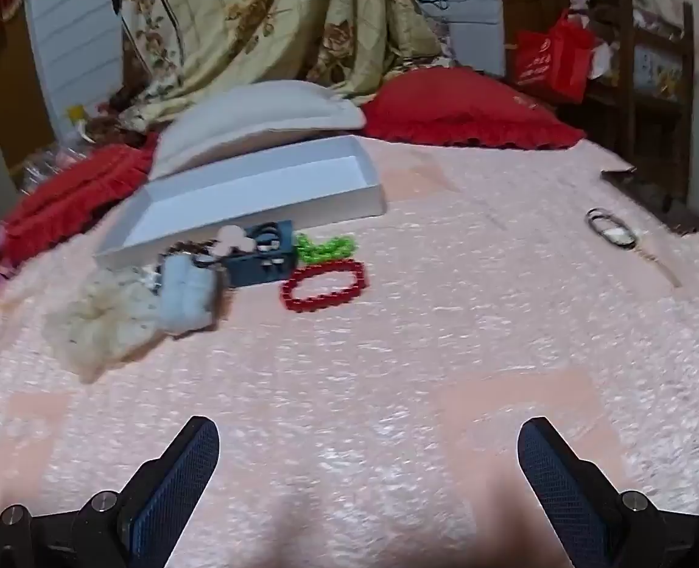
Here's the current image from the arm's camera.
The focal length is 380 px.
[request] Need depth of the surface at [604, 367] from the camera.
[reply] 22.3 cm from the camera.
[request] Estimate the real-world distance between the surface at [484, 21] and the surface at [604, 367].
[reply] Around 139.1 cm.
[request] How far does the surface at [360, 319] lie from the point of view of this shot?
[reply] Roughly 27.5 cm from the viewpoint.
